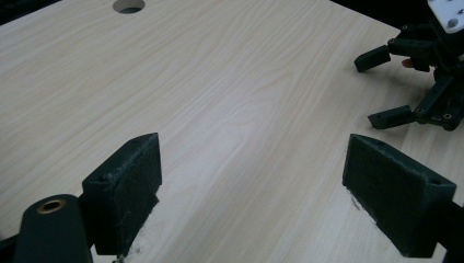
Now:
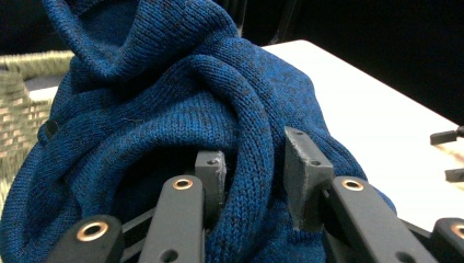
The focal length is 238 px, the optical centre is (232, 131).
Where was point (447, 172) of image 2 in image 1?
[371, 118]
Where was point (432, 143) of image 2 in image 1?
[360, 69]
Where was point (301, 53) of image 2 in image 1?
out of view
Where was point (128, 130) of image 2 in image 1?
out of view
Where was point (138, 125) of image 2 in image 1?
out of view
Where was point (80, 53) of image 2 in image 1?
out of view
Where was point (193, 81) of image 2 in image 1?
out of view
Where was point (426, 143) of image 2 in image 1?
[353, 70]
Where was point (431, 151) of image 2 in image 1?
[359, 83]
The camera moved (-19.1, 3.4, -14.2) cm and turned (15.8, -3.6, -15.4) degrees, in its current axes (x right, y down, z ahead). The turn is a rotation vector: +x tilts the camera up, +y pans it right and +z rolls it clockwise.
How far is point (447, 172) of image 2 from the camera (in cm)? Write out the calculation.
In image 1: (371, 118)
Lens distortion: small
Corrected for the turn = (371, 118) rotated by (-15.8, 3.6, 15.4) degrees = (388, 228)
Shift in x = 388 - 447 = -59 px
Pixels from centre = 388 - 232 = 156 px
Depth = (focal length × move right - pixels from centre × move ahead) / shift = (238 × (-19.1) - 156 × (-14.2)) / (-59) = (-4545.8 - (-2215.2)) / (-59) = -2330.6 / (-59) = 39.5 cm
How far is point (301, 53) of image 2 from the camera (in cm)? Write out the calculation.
In image 1: out of view, so can't triangulate
Depth ≈ 66.6 cm
